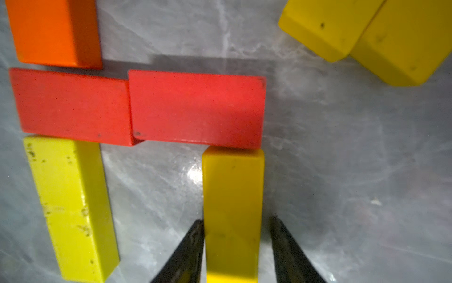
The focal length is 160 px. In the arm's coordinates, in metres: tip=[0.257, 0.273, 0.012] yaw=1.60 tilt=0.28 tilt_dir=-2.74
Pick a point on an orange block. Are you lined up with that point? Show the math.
Orange block: pixel (54, 27)
Going straight down, the gripper lands at: (232, 229)
Gap right in the picture ≈ -0.075 m
Gap up in the picture ≈ 0.098 m
Picture right, in the arm's axes = (cos(yaw), sin(yaw)) = (cos(1.60), sin(1.60)) = (-0.029, 1.000)
Picture up, in the arm's axes = (-sin(yaw), cos(yaw)) = (-1.000, -0.029)
Move = gap right × picture right + gap up × picture up = -0.075 × (-0.029, 1.000) + 0.098 × (-1.000, -0.029) = (-0.096, -0.078) m
Target = tip + move = (0.257, 0.273) + (-0.096, -0.078) = (0.161, 0.195) m
Distance to move = √((-0.096)² + (-0.078)²) = 0.124 m
Lined up (within 0.02 m)? 0.124 ≥ 0.02, so no
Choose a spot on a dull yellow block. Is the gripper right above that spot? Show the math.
Dull yellow block: pixel (404, 45)
Going straight down, the gripper lands at: (232, 229)
Gap right in the picture ≈ 0.066 m
Gap up in the picture ≈ 0.089 m
Picture right, in the arm's axes = (cos(yaw), sin(yaw)) = (cos(1.60), sin(1.60)) = (-0.029, 1.000)
Picture up, in the arm's axes = (-sin(yaw), cos(yaw)) = (-1.000, -0.029)
Move = gap right × picture right + gap up × picture up = 0.066 × (-0.029, 1.000) + 0.089 × (-1.000, -0.029) = (-0.091, 0.063) m
Target = tip + move = (0.257, 0.273) + (-0.091, 0.063) = (0.166, 0.336) m
Distance to move = √((-0.091)² + 0.063²) = 0.111 m
Lined up (within 0.02 m)? 0.111 ≥ 0.02, so no
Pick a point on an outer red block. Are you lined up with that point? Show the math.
Outer red block: pixel (193, 108)
Going straight down, the gripper lands at: (232, 229)
Gap right in the picture ≈ -0.016 m
Gap up in the picture ≈ 0.066 m
Picture right, in the arm's axes = (cos(yaw), sin(yaw)) = (cos(1.60), sin(1.60)) = (-0.029, 1.000)
Picture up, in the arm's axes = (-sin(yaw), cos(yaw)) = (-1.000, -0.029)
Move = gap right × picture right + gap up × picture up = -0.016 × (-0.029, 1.000) + 0.066 × (-1.000, -0.029) = (-0.066, -0.018) m
Target = tip + move = (0.257, 0.273) + (-0.066, -0.018) = (0.191, 0.255) m
Distance to move = √((-0.066)² + (-0.018)²) = 0.068 m
Lined up (within 0.02 m)? 0.068 ≥ 0.02, so no
